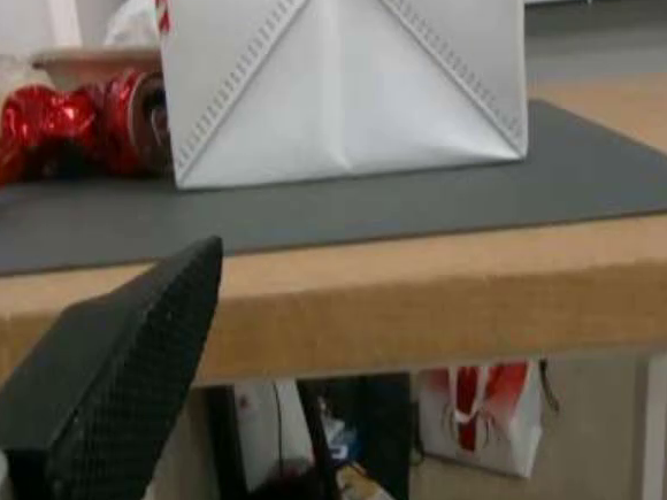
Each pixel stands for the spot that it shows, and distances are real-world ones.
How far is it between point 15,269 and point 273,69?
144 mm

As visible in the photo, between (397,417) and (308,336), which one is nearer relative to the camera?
(308,336)

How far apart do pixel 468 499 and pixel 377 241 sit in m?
1.234

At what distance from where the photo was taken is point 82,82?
448 mm

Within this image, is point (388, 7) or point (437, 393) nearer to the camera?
point (388, 7)

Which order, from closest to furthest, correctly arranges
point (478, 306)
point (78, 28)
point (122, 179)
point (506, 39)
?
point (478, 306) < point (506, 39) < point (122, 179) < point (78, 28)

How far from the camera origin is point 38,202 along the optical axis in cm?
36.6

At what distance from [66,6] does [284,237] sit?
2.514 feet

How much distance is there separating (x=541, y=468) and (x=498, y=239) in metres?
1.338

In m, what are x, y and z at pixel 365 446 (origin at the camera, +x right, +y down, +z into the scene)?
(0.082, 0.367, 1.398)

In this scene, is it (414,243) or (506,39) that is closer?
(414,243)

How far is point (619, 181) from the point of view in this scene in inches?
9.43

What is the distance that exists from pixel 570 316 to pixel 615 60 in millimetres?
3030

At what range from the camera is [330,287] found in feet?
0.590

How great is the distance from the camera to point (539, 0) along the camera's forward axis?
243.0 centimetres

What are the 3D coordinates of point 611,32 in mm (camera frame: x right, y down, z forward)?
(1442, -848, 2731)

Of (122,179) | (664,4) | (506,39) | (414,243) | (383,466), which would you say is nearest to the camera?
(414,243)

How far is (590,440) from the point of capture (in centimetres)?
143.7

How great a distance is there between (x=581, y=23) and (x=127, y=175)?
9.377 feet

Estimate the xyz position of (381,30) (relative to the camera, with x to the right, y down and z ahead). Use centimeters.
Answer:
(2.6, -8.9, 30.0)

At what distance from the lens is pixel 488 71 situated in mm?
289

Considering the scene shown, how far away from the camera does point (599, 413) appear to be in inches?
60.21

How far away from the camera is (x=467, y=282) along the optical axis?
172mm
